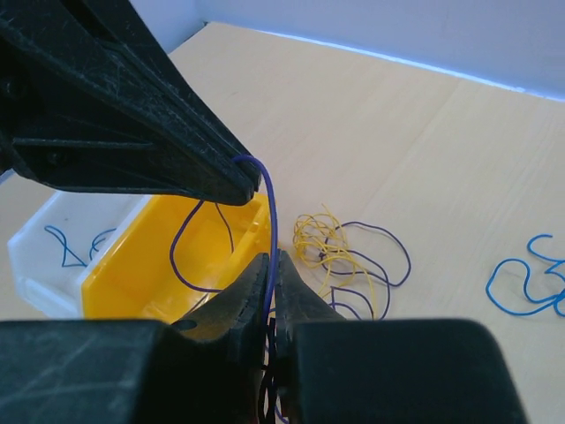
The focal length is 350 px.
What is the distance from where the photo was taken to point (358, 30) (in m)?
0.518

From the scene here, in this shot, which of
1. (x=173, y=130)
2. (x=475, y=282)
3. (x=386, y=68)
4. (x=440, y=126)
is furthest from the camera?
(x=386, y=68)

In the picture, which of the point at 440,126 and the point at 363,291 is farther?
the point at 440,126

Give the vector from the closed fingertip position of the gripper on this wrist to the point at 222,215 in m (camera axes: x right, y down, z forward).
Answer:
(-0.060, -0.018, 0.223)

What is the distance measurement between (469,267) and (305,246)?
0.154m

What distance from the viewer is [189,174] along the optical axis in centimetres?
12.6

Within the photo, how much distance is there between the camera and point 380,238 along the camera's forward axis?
0.350 metres

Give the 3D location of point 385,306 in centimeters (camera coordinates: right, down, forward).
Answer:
(9.0, 8.2, 31.0)

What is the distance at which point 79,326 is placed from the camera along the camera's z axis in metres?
0.034

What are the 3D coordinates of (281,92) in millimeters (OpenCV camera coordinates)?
(-4, -182, 519)

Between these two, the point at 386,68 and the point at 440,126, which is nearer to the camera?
the point at 440,126

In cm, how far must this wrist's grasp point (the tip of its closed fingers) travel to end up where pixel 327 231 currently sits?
22.3

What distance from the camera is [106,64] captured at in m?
0.099

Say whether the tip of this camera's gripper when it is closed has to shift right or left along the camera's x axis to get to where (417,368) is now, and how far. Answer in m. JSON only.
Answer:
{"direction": "right", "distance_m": 0.017}

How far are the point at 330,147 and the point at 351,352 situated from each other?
1.351ft

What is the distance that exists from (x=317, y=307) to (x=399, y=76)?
18.76 inches

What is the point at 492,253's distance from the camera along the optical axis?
0.316 m

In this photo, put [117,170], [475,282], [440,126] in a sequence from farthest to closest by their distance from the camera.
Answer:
[440,126] > [475,282] > [117,170]

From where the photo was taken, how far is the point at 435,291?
30.8cm

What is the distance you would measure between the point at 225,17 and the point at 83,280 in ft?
1.975

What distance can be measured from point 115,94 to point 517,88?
1.595 ft

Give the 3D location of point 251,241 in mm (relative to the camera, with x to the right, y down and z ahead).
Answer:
(-27, 22, 288)

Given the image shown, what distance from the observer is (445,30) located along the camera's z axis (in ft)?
1.436

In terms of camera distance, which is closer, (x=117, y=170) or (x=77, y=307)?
(x=117, y=170)

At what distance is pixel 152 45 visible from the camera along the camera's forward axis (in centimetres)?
11.2

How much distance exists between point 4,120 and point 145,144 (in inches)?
1.66

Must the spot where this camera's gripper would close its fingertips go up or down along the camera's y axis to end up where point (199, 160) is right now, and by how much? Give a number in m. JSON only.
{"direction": "up", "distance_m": 0.038}
